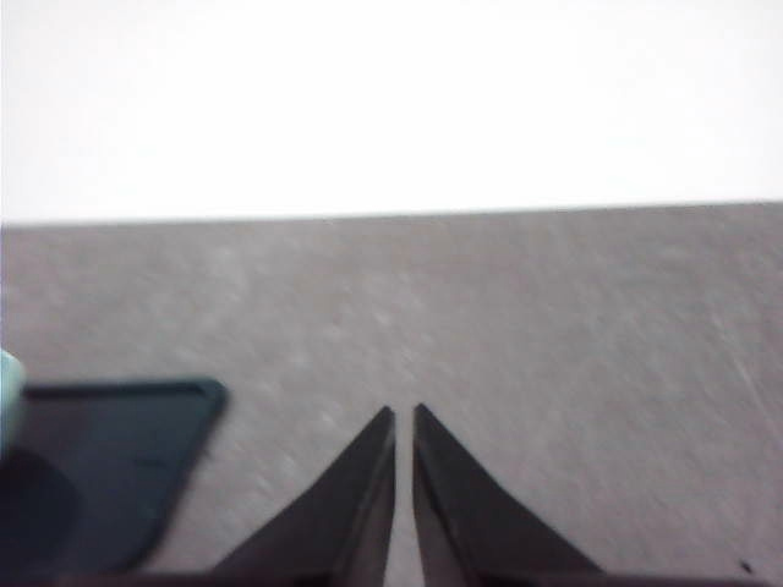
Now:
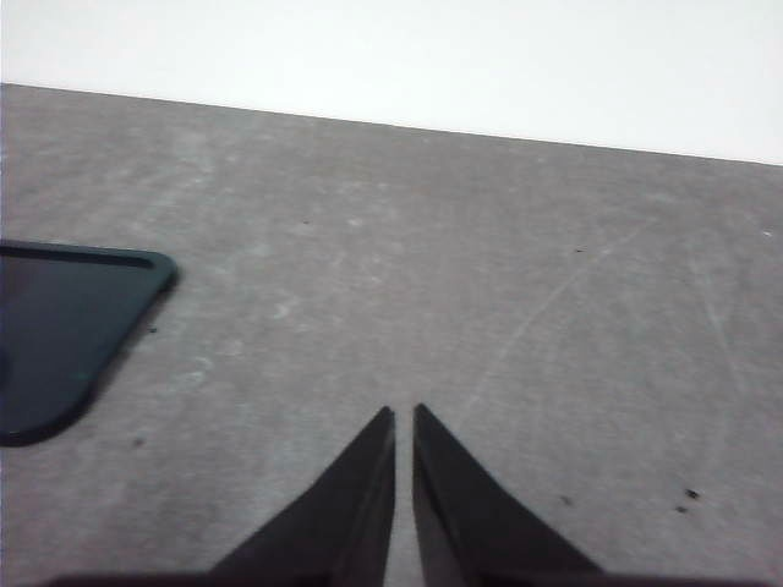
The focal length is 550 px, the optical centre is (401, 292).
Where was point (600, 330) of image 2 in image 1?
[633, 402]
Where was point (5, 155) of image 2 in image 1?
[55, 294]
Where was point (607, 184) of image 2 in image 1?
[619, 245]
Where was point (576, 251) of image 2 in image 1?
[599, 320]
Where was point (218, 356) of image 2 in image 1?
[272, 475]
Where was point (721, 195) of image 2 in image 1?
[733, 241]
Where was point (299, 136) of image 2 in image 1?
[321, 237]
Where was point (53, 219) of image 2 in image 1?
[108, 354]
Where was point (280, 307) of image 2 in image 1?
[326, 417]
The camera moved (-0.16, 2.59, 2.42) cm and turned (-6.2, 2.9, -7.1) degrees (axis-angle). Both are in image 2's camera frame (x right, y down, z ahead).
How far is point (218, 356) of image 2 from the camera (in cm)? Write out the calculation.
In image 1: (272, 475)
Lens distortion: small
Without the rotation = (272, 475) rotated by (6.2, -2.9, 7.1) degrees = (229, 395)
Disparity in y = 395 - 356 = 39 px
Pixels from centre = 395 - 292 = 103 px
Depth = (focal length · move down - pixels from centre · move ahead) / disparity = (550 · 2.59 - 103 · 2.42) / 39 = (1424.5 - 249.26) / 39 = 1175.24 / 39 = 30.1 cm
